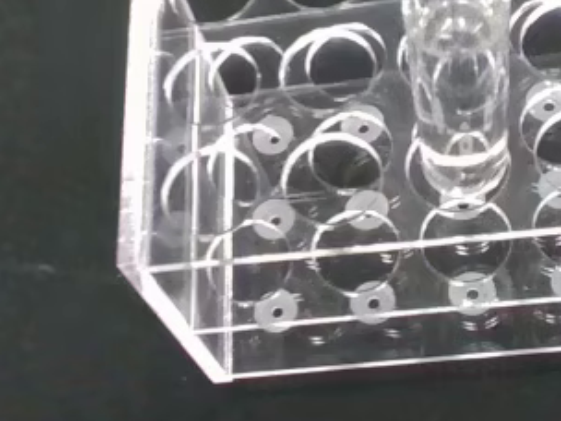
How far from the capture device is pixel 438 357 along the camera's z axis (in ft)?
0.870

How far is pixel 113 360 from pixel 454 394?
0.084 metres

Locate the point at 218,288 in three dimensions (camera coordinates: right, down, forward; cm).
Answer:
(-1.5, 1.8, 26.5)

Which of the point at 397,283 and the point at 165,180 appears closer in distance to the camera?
the point at 165,180

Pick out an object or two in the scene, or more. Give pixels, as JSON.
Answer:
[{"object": "test tube", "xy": [460, 76]}]

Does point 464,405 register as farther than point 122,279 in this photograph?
No

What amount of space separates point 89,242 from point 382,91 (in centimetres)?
8.6

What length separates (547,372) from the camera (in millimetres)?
260

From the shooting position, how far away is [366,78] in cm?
29.0

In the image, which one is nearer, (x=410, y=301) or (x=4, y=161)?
(x=410, y=301)

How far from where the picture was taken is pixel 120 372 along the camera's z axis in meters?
0.279

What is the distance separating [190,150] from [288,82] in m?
0.065

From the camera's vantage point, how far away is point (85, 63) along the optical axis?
0.320 meters

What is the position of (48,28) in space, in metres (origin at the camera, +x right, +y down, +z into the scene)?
(-0.067, -0.053, 0.328)

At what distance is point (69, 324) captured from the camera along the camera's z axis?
0.941 ft

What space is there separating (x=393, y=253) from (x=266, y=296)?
1.28 inches

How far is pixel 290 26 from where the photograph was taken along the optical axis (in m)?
0.303

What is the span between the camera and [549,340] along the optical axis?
0.860 feet
